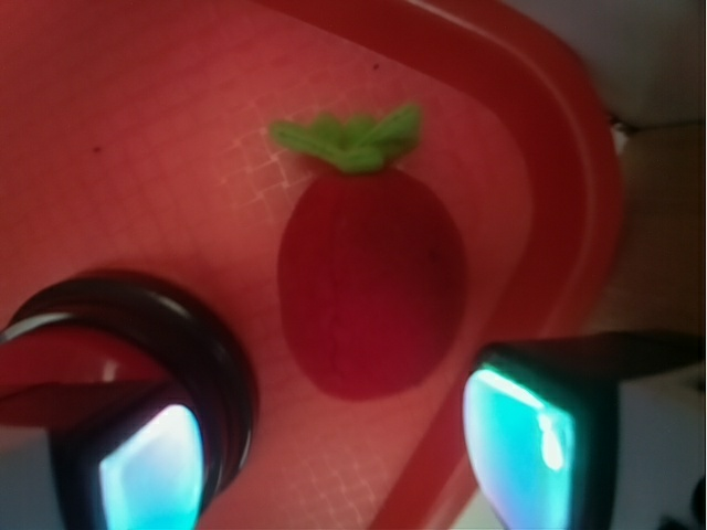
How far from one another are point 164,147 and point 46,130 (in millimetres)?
40

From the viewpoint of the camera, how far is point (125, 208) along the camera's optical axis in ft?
0.366

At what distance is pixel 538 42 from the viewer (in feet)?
0.279

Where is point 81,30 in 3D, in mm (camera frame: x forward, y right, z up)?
(102, -78, 74)

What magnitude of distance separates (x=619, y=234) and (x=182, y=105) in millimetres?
129

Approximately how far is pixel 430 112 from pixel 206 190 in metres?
0.070

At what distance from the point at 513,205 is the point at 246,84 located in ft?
0.284

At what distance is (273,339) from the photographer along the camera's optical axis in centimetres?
11.6

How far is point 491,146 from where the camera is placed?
0.343 feet

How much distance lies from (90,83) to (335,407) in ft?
0.422

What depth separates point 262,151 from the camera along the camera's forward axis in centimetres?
10.8

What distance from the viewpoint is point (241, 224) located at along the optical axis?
0.111 metres

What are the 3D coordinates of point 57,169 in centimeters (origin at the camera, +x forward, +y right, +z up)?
(11.0, -8.9, 3.2)

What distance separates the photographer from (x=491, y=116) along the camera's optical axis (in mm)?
103

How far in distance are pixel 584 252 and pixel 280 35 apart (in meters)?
0.104

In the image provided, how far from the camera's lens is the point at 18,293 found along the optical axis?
0.382 ft

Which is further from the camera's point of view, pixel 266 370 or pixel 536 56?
pixel 266 370

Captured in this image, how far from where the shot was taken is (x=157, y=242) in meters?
0.113

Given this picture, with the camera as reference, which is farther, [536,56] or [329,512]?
[329,512]

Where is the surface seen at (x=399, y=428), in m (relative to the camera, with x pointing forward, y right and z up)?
(0.120, 0.021, -0.053)
